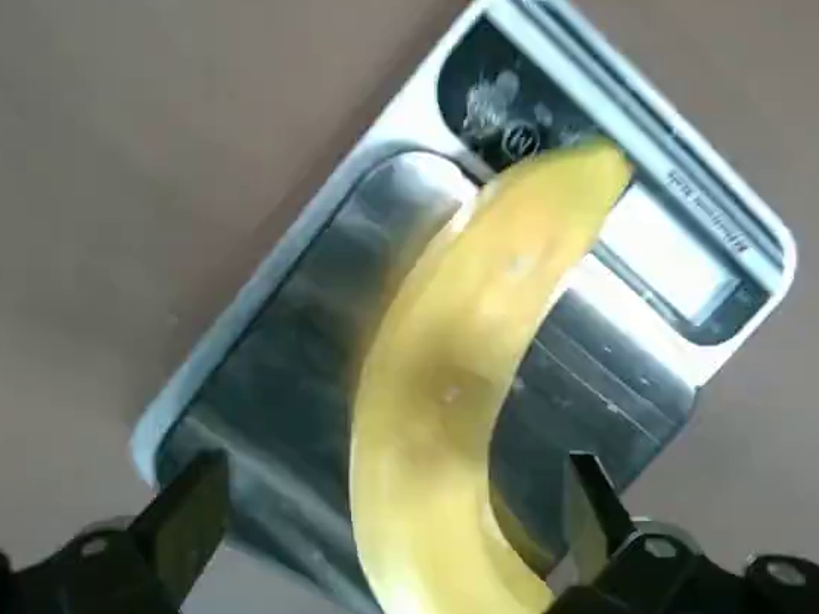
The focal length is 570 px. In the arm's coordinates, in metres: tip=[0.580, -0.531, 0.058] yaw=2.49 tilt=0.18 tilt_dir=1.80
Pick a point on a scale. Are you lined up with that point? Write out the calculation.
Scale: at (287, 356)
Where the gripper would land: (399, 453)
Gap right in the image ≈ -0.034 m
Gap up in the image ≈ 0.018 m
Image right, in the arm's axes = (cos(yaw), sin(yaw)) = (cos(2.49), sin(2.49)) = (-0.795, 0.606)
Image up, in the arm's axes = (-sin(yaw), cos(yaw)) = (-0.606, -0.795)
Move = gap right × image right + gap up × image up = -0.034 × (-0.795, 0.606) + 0.018 × (-0.606, -0.795) = (0.016, -0.035) m
Goal = tip + move = (0.580, -0.531) + (0.016, -0.035) = (0.596, -0.566) m
Length of the move = √(0.016² + (-0.035)²) = 0.038 m
Lined up (within 0.02 m)? 0.038 ≥ 0.02, so no
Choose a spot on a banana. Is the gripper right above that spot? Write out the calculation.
Banana: at (450, 402)
Where the gripper would land: (399, 453)
Gap right in the image ≈ 0.015 m
Gap up in the image ≈ 0.014 m
Image right, in the arm's axes = (cos(yaw), sin(yaw)) = (cos(2.49), sin(2.49)) = (-0.795, 0.606)
Image up, in the arm's axes = (-sin(yaw), cos(yaw)) = (-0.606, -0.795)
Move = gap right × image right + gap up × image up = 0.015 × (-0.795, 0.606) + 0.014 × (-0.606, -0.795) = (-0.020, -0.002) m
Goal = tip + move = (0.580, -0.531) + (-0.020, -0.002) = (0.560, -0.533) m
Length of the move = √((-0.020)² + (-0.002)²) = 0.02010 m
Lined up (within 0.02 m)? 0.02010 ≥ 0.02, so no
